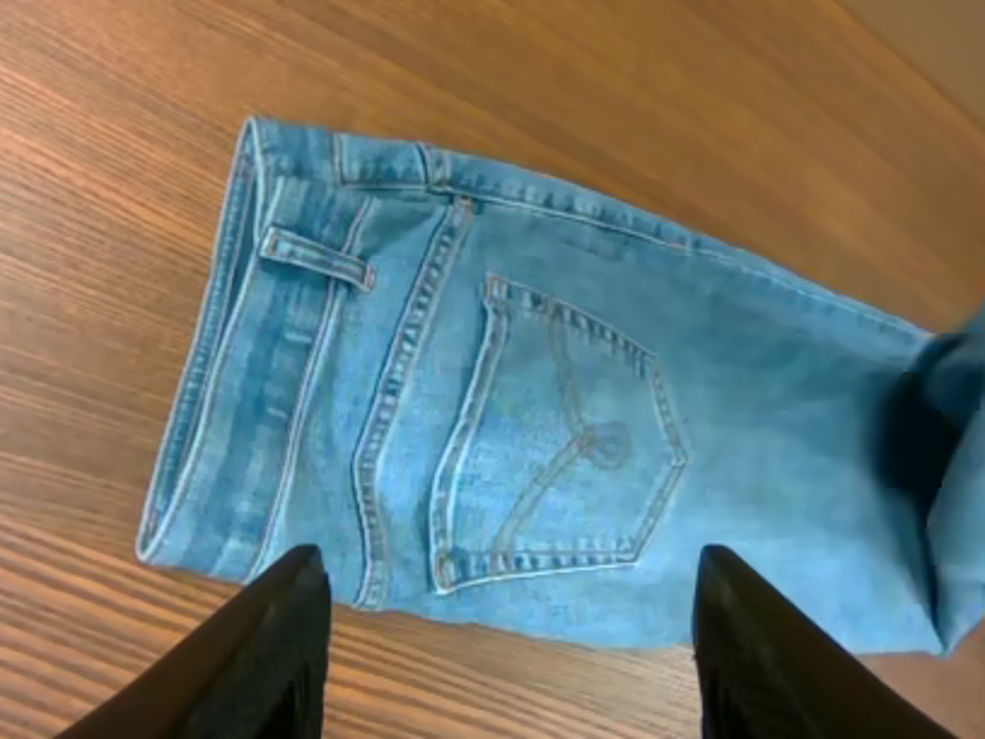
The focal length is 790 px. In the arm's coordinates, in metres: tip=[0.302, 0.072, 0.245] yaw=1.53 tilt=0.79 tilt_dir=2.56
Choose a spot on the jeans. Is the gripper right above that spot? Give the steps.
Jeans: pixel (525, 392)
Where the gripper would land: (226, 495)
Error right in the picture ≈ 0.131 m
Error up in the picture ≈ 0.047 m
Picture right, in the arm's axes = (cos(yaw), sin(yaw)) = (cos(1.53), sin(1.53)) = (0.041, 0.999)
Picture up, in the arm's axes = (-sin(yaw), cos(yaw)) = (-0.999, 0.041)
Move = error right × picture right + error up × picture up = 0.131 × (0.041, 0.999) + 0.047 × (-0.999, 0.041) = (-0.042, 0.133) m
New position = tip + move = (0.302, 0.072) + (-0.042, 0.133) = (0.260, 0.205) m
Distance to move = √((-0.042)² + 0.133²) = 0.139 m
Lined up (within 0.02 m)? 0.139 ≥ 0.02, so no
